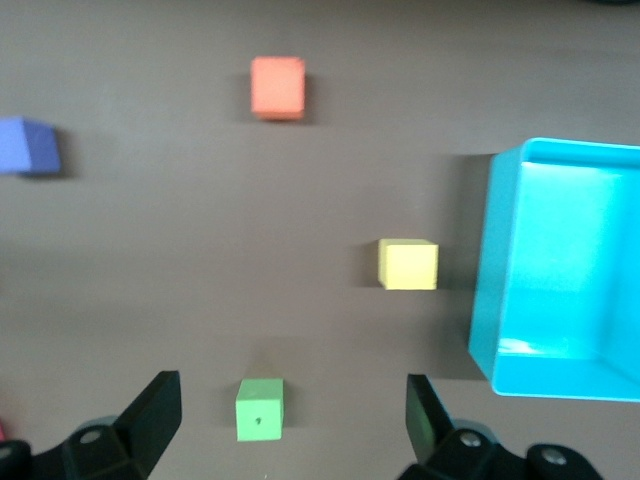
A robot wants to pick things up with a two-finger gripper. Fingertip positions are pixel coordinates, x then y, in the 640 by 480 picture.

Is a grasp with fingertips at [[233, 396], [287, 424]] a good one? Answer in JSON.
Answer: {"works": true}

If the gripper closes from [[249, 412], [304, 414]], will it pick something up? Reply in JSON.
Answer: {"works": false, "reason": "finger_hits_object"}

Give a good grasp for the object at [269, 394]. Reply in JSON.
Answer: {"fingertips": [[233, 408], [289, 408]]}

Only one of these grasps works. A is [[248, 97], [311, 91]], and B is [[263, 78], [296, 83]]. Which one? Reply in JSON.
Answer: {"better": "A", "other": "too_narrow"}

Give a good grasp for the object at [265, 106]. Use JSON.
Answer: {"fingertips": [[248, 90], [310, 91]]}

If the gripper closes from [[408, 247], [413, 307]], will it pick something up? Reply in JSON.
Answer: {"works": false, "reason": "finger_hits_object"}

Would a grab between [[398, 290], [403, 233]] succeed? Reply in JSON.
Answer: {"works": true}

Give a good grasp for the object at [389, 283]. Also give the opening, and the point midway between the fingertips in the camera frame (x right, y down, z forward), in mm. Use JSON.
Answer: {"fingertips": [[406, 233], [408, 291]], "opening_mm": 82, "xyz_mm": [116, 29, 529]}

